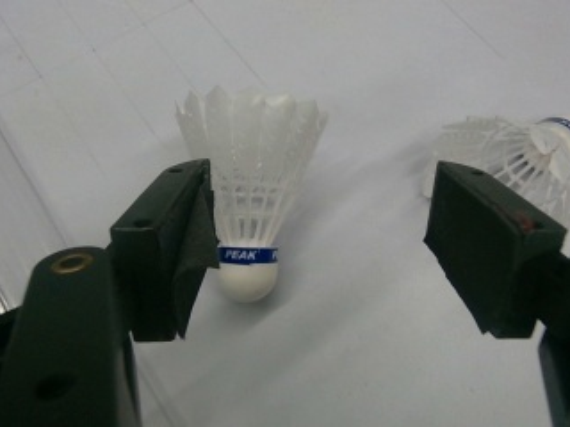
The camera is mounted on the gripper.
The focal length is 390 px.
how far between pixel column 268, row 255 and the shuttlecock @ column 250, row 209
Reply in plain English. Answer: Looks like 2.0 cm.
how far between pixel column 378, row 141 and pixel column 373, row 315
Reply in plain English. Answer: Looks like 8.6 cm.
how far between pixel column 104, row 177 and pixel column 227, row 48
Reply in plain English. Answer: Looks like 9.4 cm.
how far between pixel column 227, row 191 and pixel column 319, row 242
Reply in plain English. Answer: Looks like 5.4 cm.
